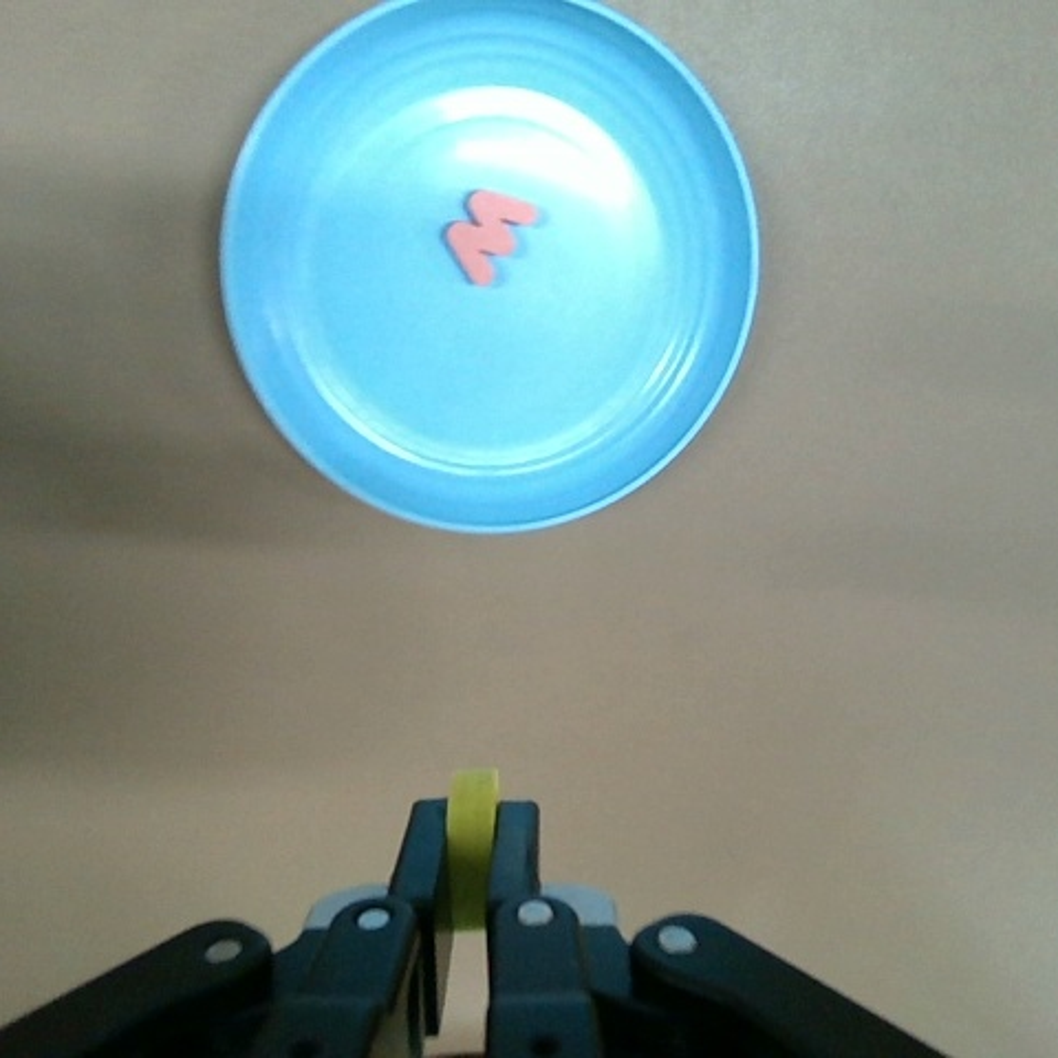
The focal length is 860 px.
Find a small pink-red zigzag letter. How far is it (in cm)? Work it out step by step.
Position in the image: (486, 236)
Edges: (461, 266), (510, 198)
Span in pixels = sqrt((510 - 461)^2 + (266 - 198)^2) = 84 px
True span: about 3.1 cm
Depth = focal length * true span / span in pixels = 860 * 3.1 / 84 = 31.7 cm
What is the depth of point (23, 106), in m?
0.29
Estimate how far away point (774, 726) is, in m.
0.45
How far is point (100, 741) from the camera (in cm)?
40.9
